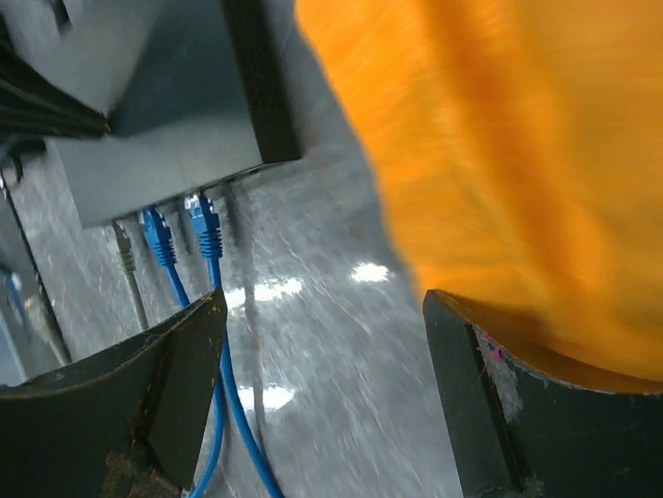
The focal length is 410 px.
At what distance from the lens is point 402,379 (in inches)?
7.03

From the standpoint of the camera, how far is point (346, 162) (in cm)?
16.9

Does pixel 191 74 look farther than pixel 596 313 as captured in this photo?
Yes

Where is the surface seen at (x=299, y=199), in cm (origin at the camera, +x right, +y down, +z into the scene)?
(-1.4, -2.3, 18.7)

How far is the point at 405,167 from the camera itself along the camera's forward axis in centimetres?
13.7

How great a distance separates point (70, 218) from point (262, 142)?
228 millimetres

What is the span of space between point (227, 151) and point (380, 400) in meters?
0.131

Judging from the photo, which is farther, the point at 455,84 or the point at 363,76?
the point at 363,76

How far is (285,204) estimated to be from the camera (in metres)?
0.192

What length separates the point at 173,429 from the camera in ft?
0.324

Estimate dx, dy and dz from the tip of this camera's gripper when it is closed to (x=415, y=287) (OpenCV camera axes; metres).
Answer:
(0.037, -0.005, 0.016)

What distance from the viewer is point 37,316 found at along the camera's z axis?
0.385 meters

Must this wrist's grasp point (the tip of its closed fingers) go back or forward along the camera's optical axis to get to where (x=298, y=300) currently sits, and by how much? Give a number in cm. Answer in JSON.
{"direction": "forward", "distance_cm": 5.2}

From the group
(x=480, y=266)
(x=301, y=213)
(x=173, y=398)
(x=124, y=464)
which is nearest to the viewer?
(x=124, y=464)

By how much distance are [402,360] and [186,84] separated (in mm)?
151

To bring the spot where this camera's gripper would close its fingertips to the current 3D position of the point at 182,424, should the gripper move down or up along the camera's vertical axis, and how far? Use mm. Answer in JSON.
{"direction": "down", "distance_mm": 25}

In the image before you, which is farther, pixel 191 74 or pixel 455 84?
pixel 191 74

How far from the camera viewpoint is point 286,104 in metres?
0.177

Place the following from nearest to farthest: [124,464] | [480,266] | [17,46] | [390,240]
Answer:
[124,464], [480,266], [390,240], [17,46]

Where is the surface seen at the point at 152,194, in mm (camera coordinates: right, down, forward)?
(-90, -28, 204)

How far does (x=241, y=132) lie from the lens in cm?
16.3

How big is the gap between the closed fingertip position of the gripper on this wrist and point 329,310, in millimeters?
43

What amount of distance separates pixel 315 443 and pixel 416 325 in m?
0.099

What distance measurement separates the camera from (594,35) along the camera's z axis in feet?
0.320

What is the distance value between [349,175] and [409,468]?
137 millimetres

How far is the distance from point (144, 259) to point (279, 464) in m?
0.155

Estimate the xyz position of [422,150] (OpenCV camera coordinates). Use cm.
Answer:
(2.9, -3.1, 12.9)
